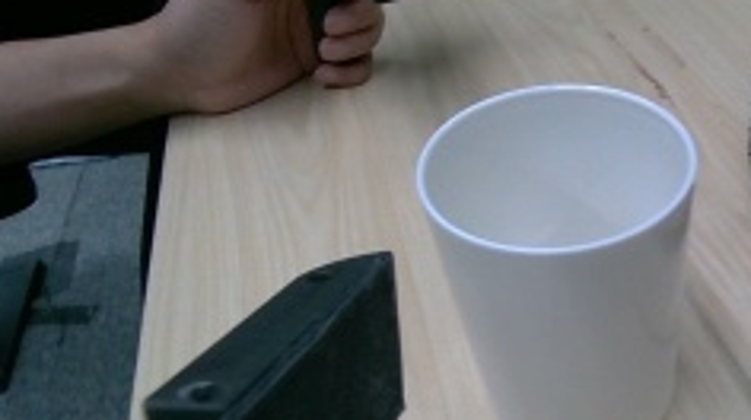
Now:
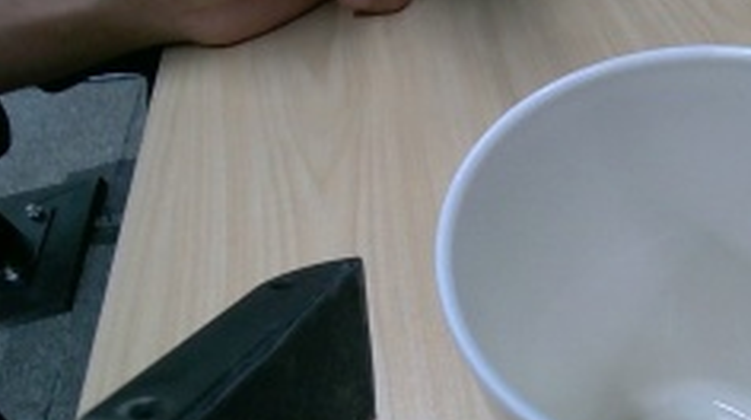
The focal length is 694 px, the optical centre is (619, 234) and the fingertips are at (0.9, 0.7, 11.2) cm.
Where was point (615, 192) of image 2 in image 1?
[513, 169]
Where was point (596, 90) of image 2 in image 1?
[498, 105]
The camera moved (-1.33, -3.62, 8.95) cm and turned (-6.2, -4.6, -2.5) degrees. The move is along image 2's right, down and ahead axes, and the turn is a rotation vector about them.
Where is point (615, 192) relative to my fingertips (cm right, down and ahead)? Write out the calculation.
In image 1: (513, 169)
Lens distortion: small
Corrected for the turn = (513, 169) rotated by (6.2, 4.6, 2.5) degrees = (573, 90)
Parallax in y = 90 - 192 = -102 px
Pixels from centre = 90 - 234 = -144 px
Depth = (focal length * move down - pixels from centre * move ahead) / parallax = (694 * (-3.62) - (-144) * 8.95) / (-102) = (-2512.28 - (-1288.8)) / (-102) = -1223.48 / (-102) = 12.0 cm
Right of the camera = (x - centre x) * depth / focal length = (615 - 619) * 12.0 / 694 = -0.1 cm
Down from the camera = (y - centre y) * depth / focal length = (192 - 234) * 12.0 / 694 = -0.7 cm
From the fingertips = (right, down, depth) - fingertips = (-0.1, -0.7, 12.0) - (0.9, 0.7, 11.2) = (-1.0, -1.4, 0.8) cm
Between the fingers? maybe
